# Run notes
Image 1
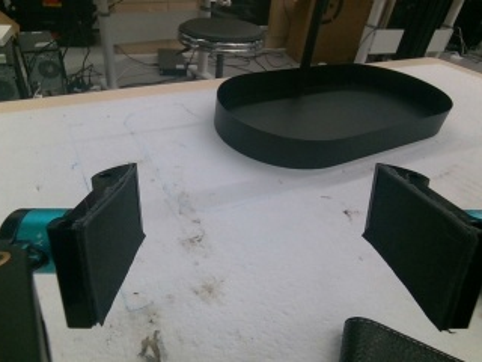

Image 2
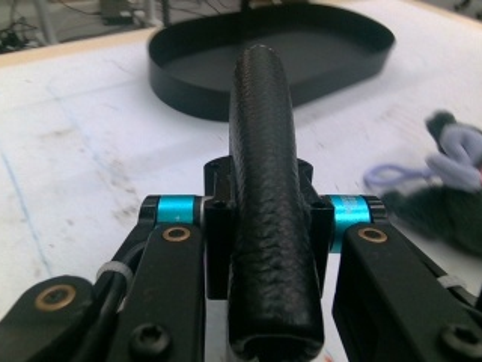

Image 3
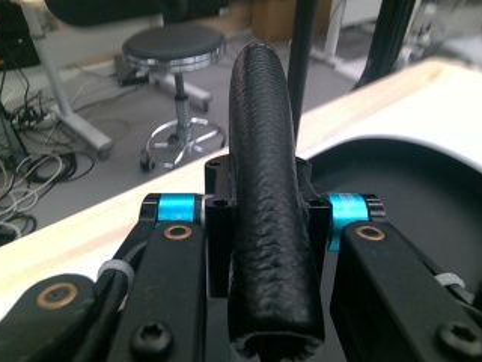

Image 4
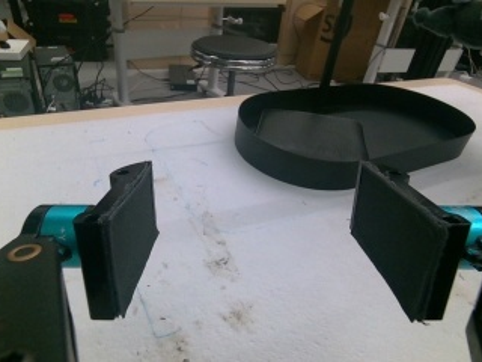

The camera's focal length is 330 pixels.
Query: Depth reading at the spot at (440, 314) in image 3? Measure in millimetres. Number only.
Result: 52
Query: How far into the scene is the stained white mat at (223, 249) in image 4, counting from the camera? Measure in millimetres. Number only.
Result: 223
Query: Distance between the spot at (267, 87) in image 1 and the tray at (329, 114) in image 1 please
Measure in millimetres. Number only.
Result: 81
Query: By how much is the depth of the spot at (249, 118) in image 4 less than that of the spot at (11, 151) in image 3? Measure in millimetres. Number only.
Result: 906
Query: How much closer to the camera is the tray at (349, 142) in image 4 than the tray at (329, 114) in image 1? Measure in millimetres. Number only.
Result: 59
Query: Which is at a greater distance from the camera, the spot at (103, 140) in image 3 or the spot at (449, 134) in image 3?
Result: spot at (103, 140) in image 3
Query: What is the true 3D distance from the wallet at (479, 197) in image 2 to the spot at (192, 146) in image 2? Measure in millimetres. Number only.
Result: 189
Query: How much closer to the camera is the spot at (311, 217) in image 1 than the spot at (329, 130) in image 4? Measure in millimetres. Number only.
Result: 107
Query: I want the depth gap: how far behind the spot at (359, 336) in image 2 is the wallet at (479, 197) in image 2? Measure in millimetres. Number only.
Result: 121
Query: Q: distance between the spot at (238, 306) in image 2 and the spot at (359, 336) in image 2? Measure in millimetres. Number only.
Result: 26
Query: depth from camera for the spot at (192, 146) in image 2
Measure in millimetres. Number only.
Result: 256
